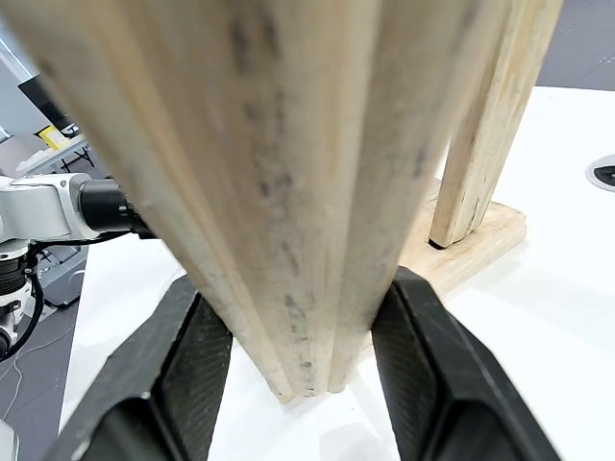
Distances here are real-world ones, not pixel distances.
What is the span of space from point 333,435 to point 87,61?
225 mm

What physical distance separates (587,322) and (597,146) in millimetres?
203

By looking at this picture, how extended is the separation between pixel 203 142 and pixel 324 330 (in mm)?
56

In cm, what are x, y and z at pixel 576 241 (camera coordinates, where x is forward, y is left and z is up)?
(22.8, -21.2, 0.5)

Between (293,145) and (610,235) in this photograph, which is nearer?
(293,145)

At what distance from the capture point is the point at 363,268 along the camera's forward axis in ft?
0.200

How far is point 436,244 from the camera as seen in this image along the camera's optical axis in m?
0.240

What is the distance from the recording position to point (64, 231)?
10.56 inches

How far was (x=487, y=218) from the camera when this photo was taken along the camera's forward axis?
240 millimetres

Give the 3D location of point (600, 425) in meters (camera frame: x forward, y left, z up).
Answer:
(0.152, -0.159, -0.096)

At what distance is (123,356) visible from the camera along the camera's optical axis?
0.057 m

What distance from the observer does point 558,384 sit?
0.564 feet

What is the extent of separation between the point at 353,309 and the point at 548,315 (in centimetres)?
20.3

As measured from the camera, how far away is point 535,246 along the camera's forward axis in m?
0.238

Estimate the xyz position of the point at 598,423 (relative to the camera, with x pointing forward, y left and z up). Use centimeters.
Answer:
(15.3, -15.9, -9.5)

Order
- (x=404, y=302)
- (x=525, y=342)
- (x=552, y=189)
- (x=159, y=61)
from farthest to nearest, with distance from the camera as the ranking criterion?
1. (x=552, y=189)
2. (x=525, y=342)
3. (x=404, y=302)
4. (x=159, y=61)

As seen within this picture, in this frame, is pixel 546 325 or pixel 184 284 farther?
pixel 546 325

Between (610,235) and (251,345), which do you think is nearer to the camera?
(251,345)

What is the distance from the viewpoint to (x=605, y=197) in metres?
0.243

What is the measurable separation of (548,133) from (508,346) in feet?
0.860

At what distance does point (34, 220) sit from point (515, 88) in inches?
14.47

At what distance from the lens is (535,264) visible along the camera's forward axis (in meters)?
0.228

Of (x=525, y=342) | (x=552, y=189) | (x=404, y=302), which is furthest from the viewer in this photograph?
(x=552, y=189)
